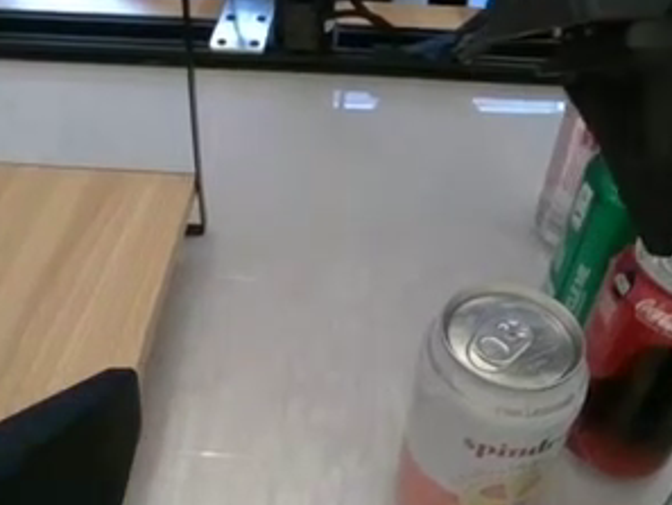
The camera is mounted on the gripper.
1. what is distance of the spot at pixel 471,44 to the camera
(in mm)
690 millimeters
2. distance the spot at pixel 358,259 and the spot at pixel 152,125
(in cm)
23.1 centimeters
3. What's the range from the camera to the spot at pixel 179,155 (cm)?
58.0 centimeters
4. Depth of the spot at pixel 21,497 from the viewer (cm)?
7.4 centimeters
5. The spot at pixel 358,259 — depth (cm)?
49.5 centimeters
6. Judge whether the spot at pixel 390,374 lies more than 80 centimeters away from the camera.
no
